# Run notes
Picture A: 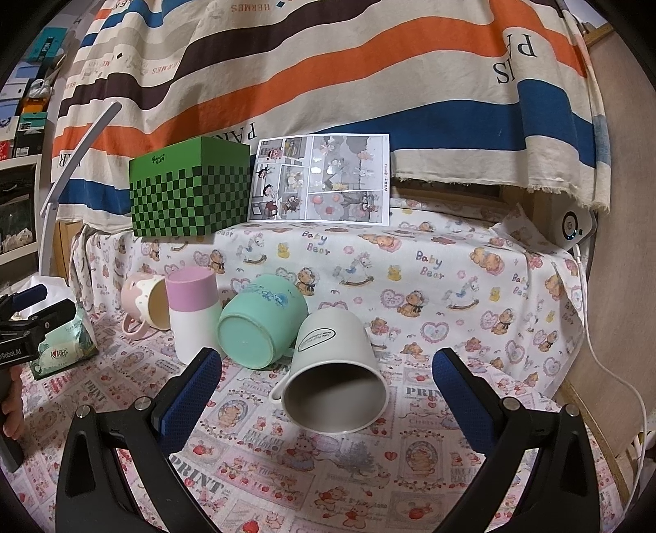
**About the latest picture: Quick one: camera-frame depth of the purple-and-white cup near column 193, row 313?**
25.1 centimeters

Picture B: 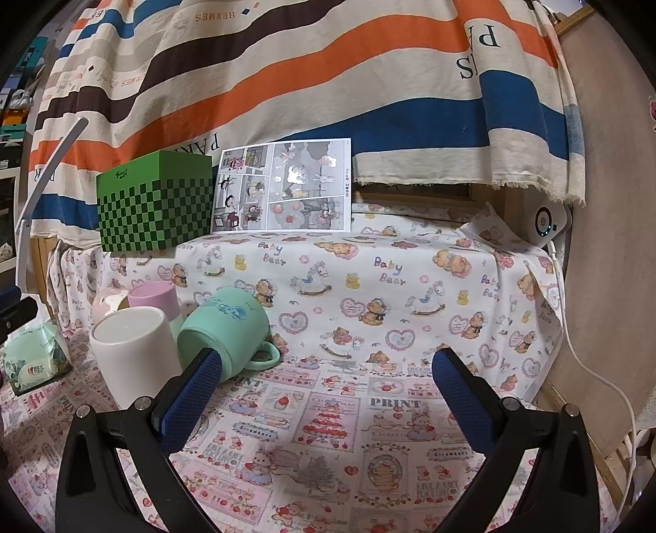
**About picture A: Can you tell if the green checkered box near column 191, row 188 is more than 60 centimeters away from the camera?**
No

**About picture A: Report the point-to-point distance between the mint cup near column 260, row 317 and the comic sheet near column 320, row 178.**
24.1 centimeters

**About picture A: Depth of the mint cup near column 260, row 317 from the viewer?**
24.5 centimeters

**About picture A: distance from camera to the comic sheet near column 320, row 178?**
37.6 centimeters

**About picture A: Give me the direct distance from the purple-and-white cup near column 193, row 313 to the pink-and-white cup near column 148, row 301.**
11.1 centimeters

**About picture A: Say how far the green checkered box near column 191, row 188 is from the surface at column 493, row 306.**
40.9 centimeters

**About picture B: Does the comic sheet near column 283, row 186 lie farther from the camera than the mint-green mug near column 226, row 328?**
Yes

